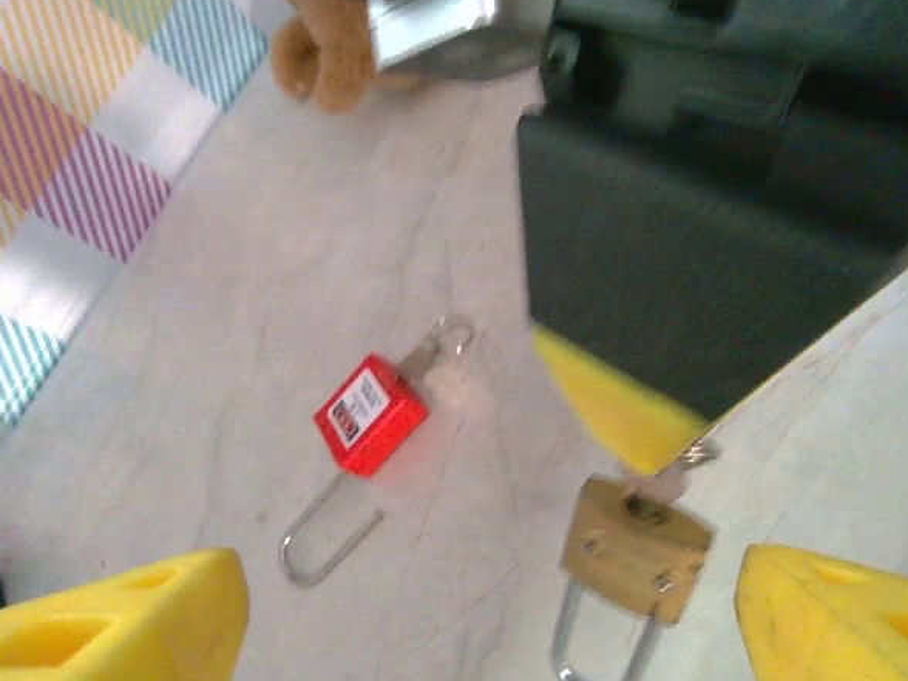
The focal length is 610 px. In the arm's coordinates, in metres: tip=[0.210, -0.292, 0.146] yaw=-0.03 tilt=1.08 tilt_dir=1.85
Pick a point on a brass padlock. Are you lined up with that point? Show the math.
Brass padlock: at (636, 547)
Spot straight below the gripper: (694, 649)
Offset right in the image ≈ 0.011 m (measured in the arm's xy plane; from this camera angle, the point appears left of the landing spot)
Offset up in the image ≈ 0.012 m
Image right, in the arm's axes = (cos(yaw), sin(yaw)) = (cos(-0.03), sin(-0.03)) = (1.000, -0.030)
Image up, in the arm's axes = (-sin(yaw), cos(yaw)) = (0.030, 1.000)
Move = offset right × image right + offset up × image up = 0.011 × (1.000, -0.030) + 0.012 × (0.030, 1.000) = (0.011, 0.012) m
Target = tip + move = (0.210, -0.292) + (0.011, 0.012) = (0.221, -0.280) m
Distance to move = √(0.011² + 0.012²) = 0.016 m
Lined up (within 0.02 m)? 0.016 < 0.02, so yes
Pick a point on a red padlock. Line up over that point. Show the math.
Red padlock: at (372, 417)
Spot straight below the gripper: (694, 649)
Offset right in the image ≈ -0.121 m
Offset up in the image ≈ 0.099 m
Image right, in the arm's axes = (cos(yaw), sin(yaw)) = (cos(-0.03), sin(-0.03)) = (1.000, -0.030)
Image up, in the arm's axes = (-sin(yaw), cos(yaw)) = (0.030, 1.000)
Move = offset right × image right + offset up × image up = -0.121 × (1.000, -0.030) + 0.099 × (0.030, 1.000) = (-0.118, 0.103) m
Target = tip + move = (0.210, -0.292) + (-0.118, 0.103) = (0.092, -0.189) m
Distance to move = √((-0.118)² + 0.103²) = 0.157 m
Lined up before moving (within 0.02 m)? 0.157 ≥ 0.02, so no
